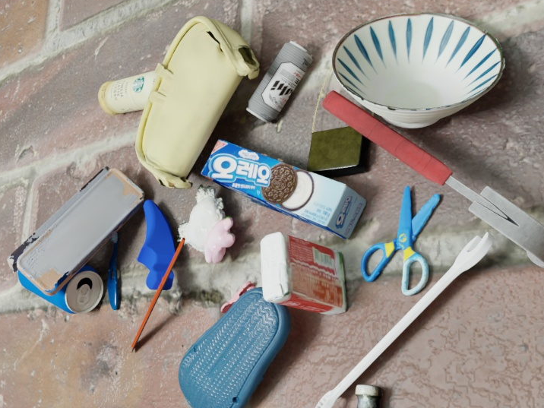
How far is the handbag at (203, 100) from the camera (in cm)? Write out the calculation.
Opposite edges: (232, 29), (146, 169)
Real span ≈ 22.9 cm
Apparent span = √((232 - 146)² + (169 - 29)²) = 164 px
Focal length ≈ 700 px
Distance from the camera = focal length × real span / apparent span = 700 × 22.9 / 164 = 97.7 cm
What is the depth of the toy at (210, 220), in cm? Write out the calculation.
Opposite edges: (214, 188), (186, 244)
Real span ≈ 8.5 cm
Apparent span = √((214 - 186)² + (244 - 188)²) = 63 px
Distance from the camera = focal length × real span / apparent span = 700 × 8.5 / 63 = 94.4 cm
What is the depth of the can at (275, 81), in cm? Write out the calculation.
Opposite edges: (302, 46), (256, 117)
Real span ≈ 11.4 cm
Apparent span = √((302 - 256)² + (117 - 46)²) = 85 px
Distance from the camera = focal length × real span / apparent span = 700 × 11.4 / 85 = 93.9 cm
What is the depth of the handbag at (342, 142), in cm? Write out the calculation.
Opposite edges: (331, 72), (319, 174)
Real span ≈ 12.7 cm
Apparent span = √((331 - 319)² + (174 - 72)²) = 103 px
Distance from the camera = focal length × real span / apparent span = 700 × 12.7 / 103 = 86.3 cm
